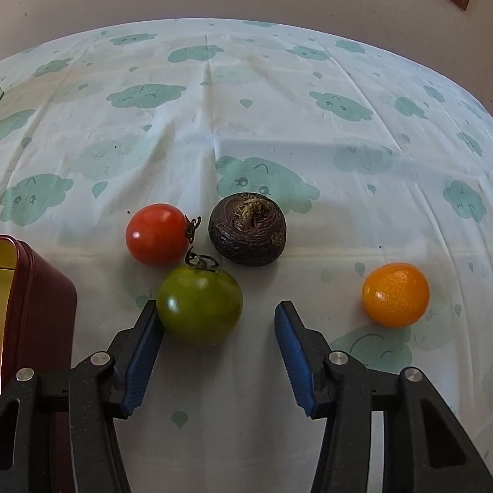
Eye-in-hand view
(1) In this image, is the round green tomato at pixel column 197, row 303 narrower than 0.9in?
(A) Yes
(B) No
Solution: (B)
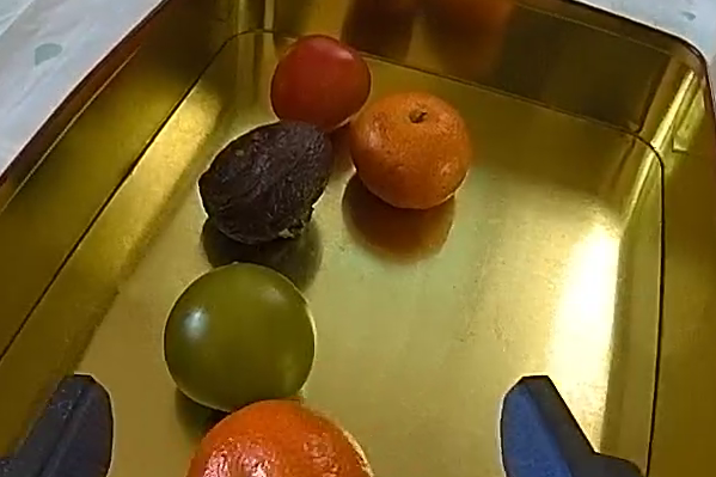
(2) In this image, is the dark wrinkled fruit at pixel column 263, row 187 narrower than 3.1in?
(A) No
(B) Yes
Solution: (B)
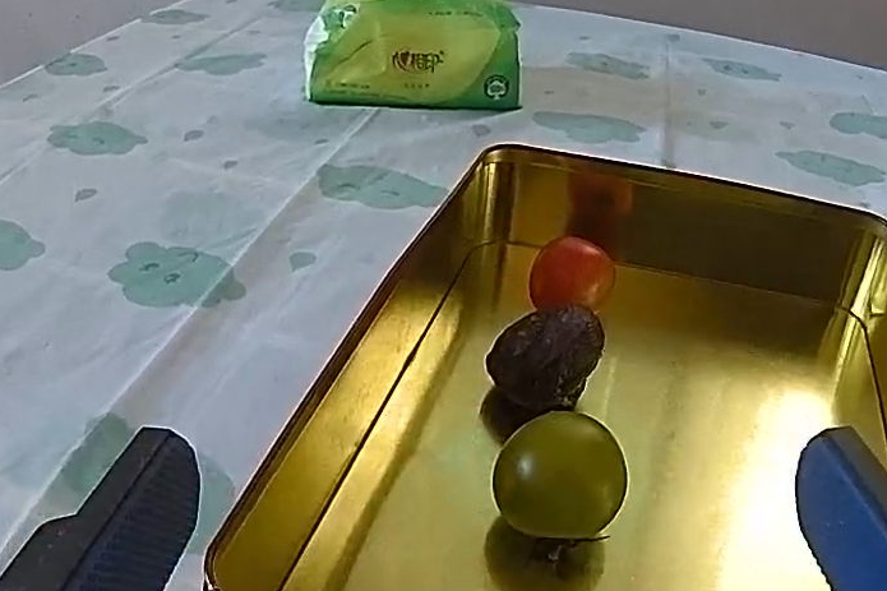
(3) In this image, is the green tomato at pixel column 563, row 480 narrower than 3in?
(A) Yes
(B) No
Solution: (A)
